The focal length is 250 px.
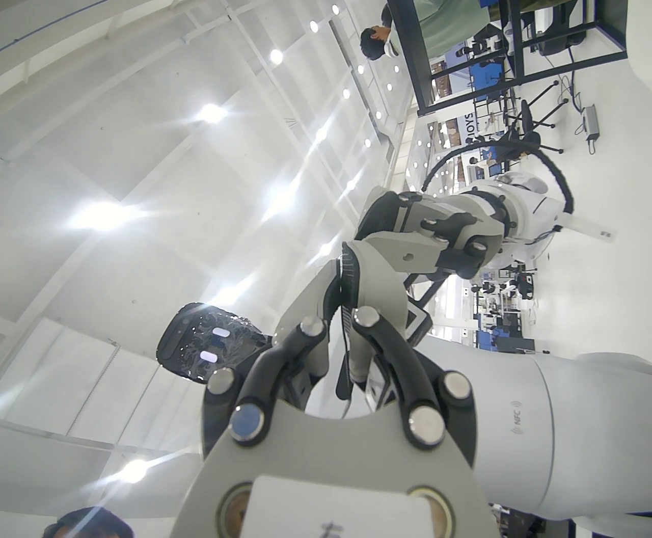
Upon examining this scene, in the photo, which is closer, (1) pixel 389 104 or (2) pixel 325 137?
(2) pixel 325 137

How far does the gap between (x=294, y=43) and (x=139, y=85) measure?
2.840 metres

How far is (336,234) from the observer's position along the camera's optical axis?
5.251 metres

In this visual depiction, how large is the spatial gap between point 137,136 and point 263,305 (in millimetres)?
3028

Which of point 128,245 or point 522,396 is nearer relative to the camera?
point 522,396

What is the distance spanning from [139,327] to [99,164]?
2186mm

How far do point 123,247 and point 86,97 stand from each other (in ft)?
6.055

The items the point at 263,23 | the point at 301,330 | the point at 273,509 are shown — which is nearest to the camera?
the point at 273,509

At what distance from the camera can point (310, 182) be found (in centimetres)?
468.5

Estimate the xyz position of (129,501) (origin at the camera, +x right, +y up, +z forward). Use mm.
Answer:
(-2811, -3379, 2987)

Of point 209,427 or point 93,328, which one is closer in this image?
point 209,427

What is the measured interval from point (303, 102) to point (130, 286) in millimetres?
4198

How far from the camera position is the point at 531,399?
0.301 metres

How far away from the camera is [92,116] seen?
8.781 ft

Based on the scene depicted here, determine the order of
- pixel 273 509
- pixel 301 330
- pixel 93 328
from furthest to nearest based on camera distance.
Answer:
pixel 93 328
pixel 301 330
pixel 273 509

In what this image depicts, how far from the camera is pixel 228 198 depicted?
3.772 metres

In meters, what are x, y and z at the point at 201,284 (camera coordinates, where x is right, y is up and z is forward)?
(-1.953, -0.370, 3.701)

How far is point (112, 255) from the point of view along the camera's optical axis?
3020 millimetres

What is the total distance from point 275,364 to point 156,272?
13.355 feet

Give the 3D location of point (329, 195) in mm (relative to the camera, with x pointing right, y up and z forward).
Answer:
(19, 1320, 5015)

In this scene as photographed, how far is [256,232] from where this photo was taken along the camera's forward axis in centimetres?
408.5

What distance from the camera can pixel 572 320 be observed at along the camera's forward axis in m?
2.198

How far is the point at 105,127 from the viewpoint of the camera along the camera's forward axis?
9.093 ft
